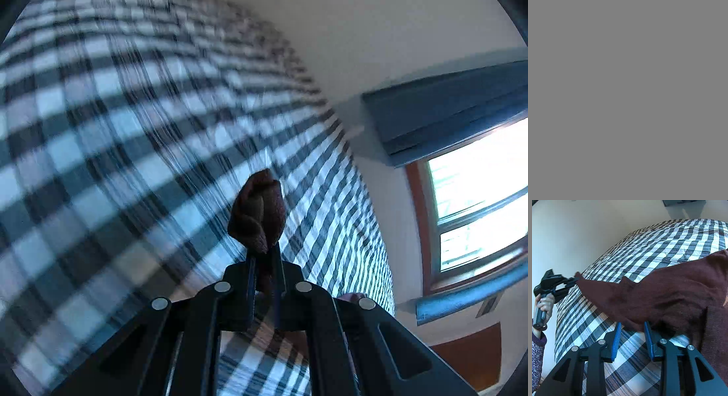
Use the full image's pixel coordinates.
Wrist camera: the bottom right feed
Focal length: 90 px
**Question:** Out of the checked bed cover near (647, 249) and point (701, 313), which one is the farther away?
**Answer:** checked bed cover near (647, 249)

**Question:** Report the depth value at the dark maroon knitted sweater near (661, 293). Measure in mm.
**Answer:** 127

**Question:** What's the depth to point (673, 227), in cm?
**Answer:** 30.9

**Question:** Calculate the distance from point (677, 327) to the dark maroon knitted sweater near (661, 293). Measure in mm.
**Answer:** 55

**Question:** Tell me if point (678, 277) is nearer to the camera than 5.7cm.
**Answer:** No.

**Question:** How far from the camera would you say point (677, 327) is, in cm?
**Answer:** 8.9

